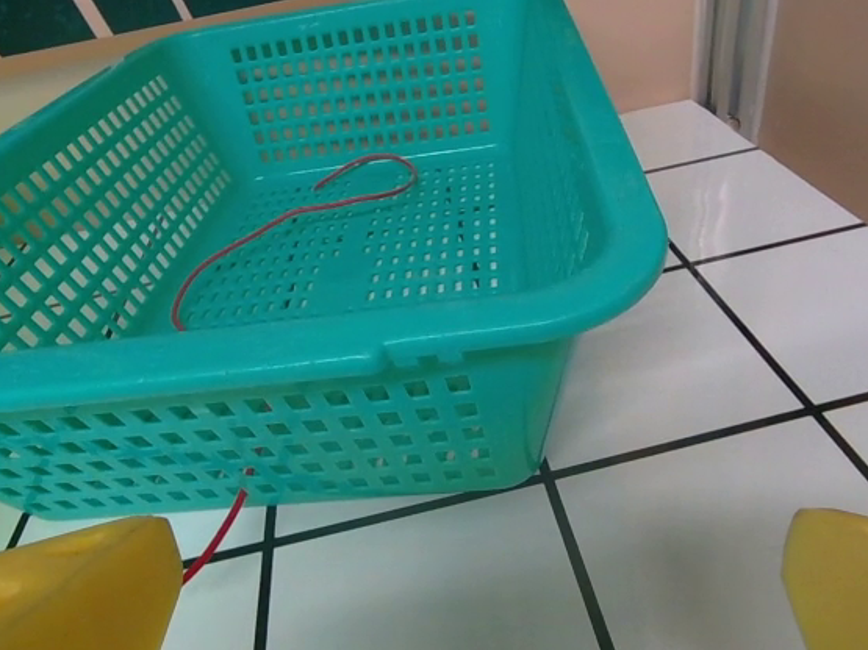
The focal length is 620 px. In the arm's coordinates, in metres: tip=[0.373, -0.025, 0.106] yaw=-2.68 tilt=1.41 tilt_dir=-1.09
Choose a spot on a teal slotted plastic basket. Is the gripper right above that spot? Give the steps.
Teal slotted plastic basket: pixel (437, 407)
Going straight down, the gripper lands: below the picture
Offset right in the picture: about -0.014 m
Offset up in the picture: about 0.063 m
Picture right, in the arm's axes = (cos(yaw), sin(yaw)) = (cos(-2.68), sin(-2.68)) = (-0.895, -0.445)
Picture up, in the arm's axes = (-sin(yaw), cos(yaw)) = (0.445, -0.895)
Move = offset right * picture right + offset up * picture up = -0.014 * (-0.895, -0.445) + 0.063 * (0.445, -0.895) = (0.041, -0.050) m
Goal = tip + move = (0.373, -0.025) + (0.041, -0.050) = (0.414, -0.075) m
Length of the move = sqrt(0.041^2 + (-0.050)^2) = 0.065 m
Lined up (within 0.02 m)? 0.065 >= 0.02, so no
